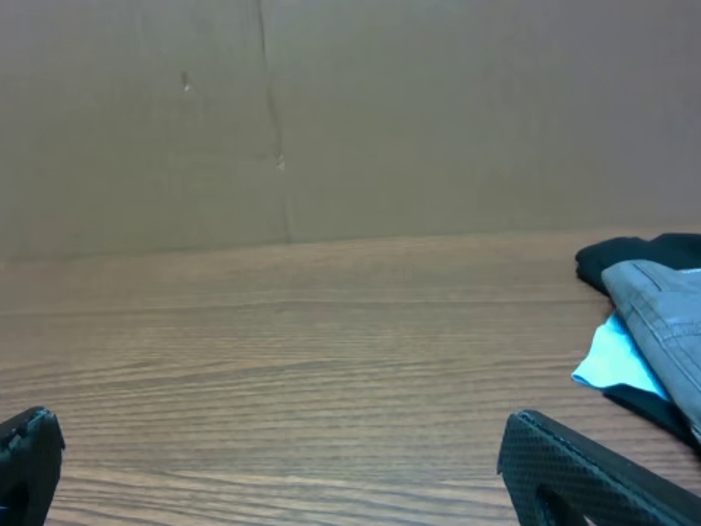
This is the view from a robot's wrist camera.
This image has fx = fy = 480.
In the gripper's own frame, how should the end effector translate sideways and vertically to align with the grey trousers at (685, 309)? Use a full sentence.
In the gripper's own frame, pointing the fingers straight at the grey trousers at (685, 309) calls for a shift of 289mm right and 100mm down.
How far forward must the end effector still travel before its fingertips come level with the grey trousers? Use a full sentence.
Along the tool axis, the grey trousers sit beyond the tool tip by 222mm.
